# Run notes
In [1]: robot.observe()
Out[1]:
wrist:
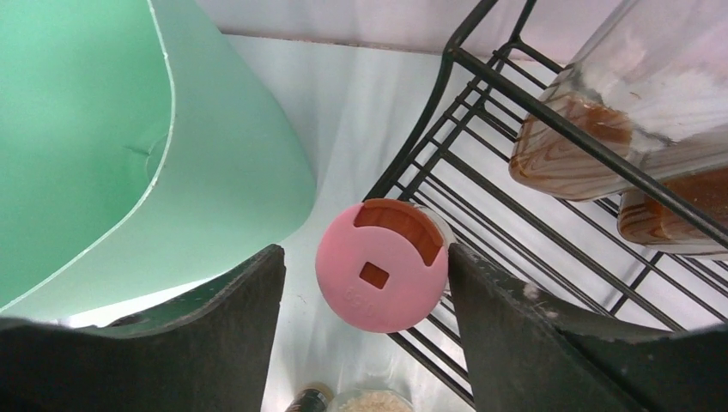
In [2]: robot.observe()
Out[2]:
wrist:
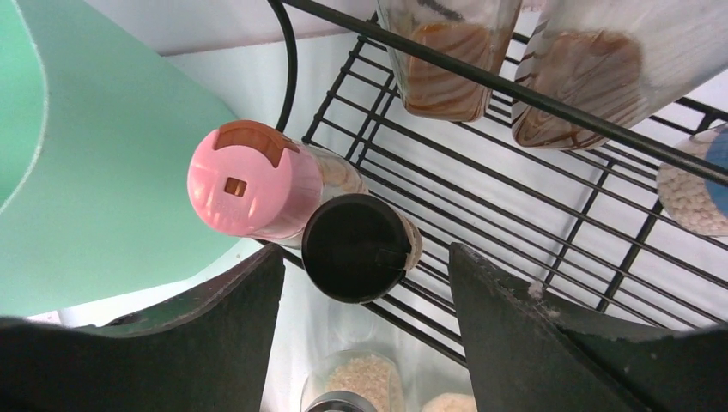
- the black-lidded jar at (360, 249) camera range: 13.5 cm
